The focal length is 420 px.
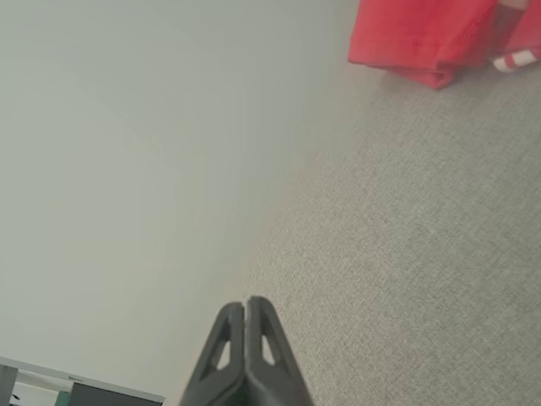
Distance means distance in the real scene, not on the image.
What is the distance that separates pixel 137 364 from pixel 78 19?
2.362 feet

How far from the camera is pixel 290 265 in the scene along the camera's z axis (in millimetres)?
351

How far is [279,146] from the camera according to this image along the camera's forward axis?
2.635 feet

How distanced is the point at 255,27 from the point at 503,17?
555 mm

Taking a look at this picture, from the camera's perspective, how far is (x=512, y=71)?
0.733ft

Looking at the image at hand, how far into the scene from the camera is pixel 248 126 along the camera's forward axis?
781mm

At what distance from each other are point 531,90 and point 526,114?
1.2 centimetres

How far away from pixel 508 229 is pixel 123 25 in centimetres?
66.8

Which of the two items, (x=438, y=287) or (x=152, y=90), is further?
(x=152, y=90)

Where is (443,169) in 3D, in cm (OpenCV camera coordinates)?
(9.1, -1.7, 23.7)

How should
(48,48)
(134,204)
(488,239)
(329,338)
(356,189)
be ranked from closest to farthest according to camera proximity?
(488,239) < (329,338) < (356,189) < (48,48) < (134,204)

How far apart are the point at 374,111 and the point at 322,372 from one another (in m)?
0.20

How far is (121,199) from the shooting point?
2.605 ft

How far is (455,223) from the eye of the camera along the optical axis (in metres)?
0.21

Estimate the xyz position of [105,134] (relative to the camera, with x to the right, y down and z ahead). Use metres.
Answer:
(-0.288, -0.117, 0.747)

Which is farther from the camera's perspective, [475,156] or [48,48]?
[48,48]

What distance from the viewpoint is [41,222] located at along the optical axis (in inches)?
30.97

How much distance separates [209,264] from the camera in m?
0.88

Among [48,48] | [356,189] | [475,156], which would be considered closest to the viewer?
[475,156]

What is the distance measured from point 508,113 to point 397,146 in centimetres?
7.8

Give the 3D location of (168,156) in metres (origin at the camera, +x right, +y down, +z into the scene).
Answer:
(-0.186, -0.081, 0.777)

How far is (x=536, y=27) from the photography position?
0.21m
